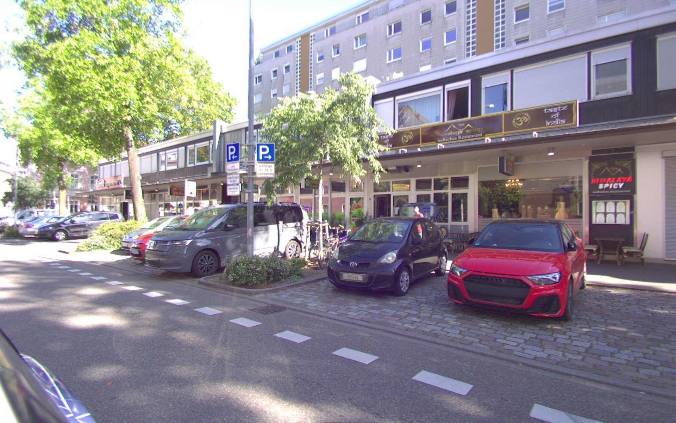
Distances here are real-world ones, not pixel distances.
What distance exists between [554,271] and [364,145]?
6495 mm

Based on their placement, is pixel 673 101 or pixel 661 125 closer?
pixel 661 125

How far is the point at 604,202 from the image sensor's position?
10.8m

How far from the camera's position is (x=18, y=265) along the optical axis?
11.0 meters

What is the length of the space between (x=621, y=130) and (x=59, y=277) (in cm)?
1486

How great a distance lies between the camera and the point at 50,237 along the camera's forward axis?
2053 centimetres

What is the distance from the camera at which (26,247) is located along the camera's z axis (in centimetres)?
1840

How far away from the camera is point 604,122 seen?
10873 millimetres

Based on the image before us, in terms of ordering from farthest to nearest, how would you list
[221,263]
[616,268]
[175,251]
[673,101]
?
[673,101], [616,268], [175,251], [221,263]

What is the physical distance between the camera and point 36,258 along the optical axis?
1312cm

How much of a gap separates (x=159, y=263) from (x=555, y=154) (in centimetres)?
1242

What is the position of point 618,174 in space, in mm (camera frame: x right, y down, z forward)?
(8659, -1047, 10635)

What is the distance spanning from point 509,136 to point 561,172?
2.08m

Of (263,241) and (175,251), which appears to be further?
(263,241)

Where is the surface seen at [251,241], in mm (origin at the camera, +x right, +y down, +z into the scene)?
(-2292, 866, 9940)

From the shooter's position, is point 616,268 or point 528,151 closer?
point 616,268

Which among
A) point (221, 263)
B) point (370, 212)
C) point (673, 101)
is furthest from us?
point (370, 212)

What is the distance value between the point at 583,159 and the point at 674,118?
7.50 ft

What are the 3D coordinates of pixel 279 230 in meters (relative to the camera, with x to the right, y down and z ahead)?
(-1.66, 0.58, 10.84)

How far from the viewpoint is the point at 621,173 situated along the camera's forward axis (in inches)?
417

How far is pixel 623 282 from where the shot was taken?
7.30m

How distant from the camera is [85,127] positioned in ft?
51.6

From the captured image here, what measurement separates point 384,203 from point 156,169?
21.8 m
